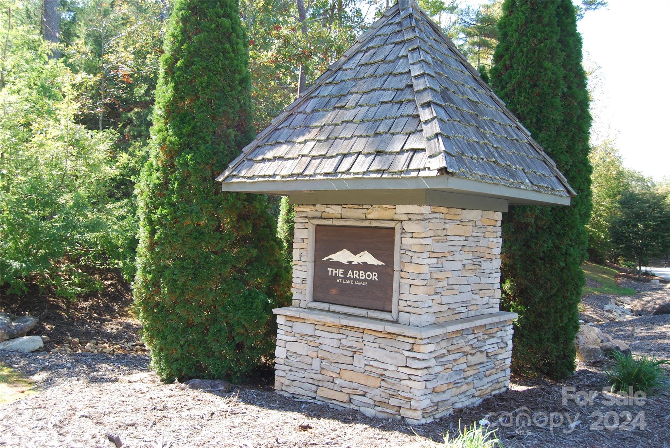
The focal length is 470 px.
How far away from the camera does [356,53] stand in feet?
18.5

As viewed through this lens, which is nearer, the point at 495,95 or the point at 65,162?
the point at 495,95

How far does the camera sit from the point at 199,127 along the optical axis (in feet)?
18.3

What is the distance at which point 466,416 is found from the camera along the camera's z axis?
15.5 ft

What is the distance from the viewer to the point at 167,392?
504 cm

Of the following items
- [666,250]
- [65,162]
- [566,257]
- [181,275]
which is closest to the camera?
[181,275]

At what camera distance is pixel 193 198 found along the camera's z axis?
5496mm

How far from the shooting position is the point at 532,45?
264 inches

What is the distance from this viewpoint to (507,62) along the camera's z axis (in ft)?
22.6

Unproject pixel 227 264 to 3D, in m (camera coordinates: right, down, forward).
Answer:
(-1.28, 0.48, 5.57)

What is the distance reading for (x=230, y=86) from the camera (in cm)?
585

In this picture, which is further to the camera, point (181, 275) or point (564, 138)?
point (564, 138)

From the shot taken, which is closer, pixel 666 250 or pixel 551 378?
pixel 551 378

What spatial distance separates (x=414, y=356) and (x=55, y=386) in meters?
3.96

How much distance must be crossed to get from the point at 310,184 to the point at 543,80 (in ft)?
13.6

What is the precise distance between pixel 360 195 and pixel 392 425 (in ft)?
7.26

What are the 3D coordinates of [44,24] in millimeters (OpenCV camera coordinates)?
(-8808, -6052, 14172)

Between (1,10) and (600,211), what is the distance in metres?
23.6

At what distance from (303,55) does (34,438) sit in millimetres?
8315

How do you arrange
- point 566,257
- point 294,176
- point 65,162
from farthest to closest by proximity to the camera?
1. point 65,162
2. point 566,257
3. point 294,176

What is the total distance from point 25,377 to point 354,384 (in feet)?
12.8

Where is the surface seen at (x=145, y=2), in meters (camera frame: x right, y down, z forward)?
(-5.86, -6.86, 14.45)

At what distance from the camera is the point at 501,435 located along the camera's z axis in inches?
167
